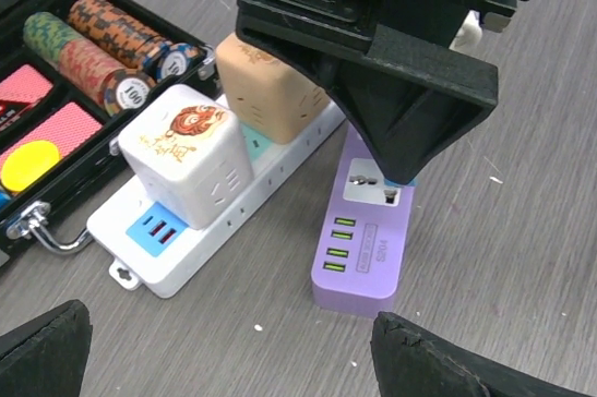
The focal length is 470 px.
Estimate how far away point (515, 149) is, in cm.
32.1
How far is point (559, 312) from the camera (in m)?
0.27
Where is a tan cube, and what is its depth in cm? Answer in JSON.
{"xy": [274, 97], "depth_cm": 28.4}
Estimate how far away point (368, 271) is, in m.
0.27
